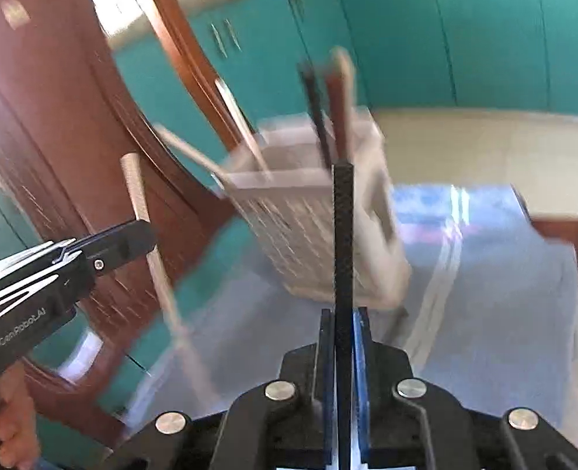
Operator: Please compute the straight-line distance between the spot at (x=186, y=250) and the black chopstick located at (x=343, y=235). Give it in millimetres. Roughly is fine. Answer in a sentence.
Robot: The segment joining the spot at (x=186, y=250) and the black chopstick located at (x=343, y=235) has a length of 345 mm.
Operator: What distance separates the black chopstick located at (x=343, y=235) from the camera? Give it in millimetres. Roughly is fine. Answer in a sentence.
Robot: From the look of it, the black chopstick located at (x=343, y=235) is 96 mm from the camera.
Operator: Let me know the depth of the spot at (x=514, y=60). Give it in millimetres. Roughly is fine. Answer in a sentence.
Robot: The spot at (x=514, y=60) appears at a camera distance of 1137 mm.
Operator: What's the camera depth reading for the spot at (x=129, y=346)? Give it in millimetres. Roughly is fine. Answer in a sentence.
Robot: The camera's distance to the spot at (x=129, y=346) comes out to 348 mm.
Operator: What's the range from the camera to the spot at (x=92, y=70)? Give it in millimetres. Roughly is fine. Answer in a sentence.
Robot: The depth of the spot at (x=92, y=70) is 322 mm.
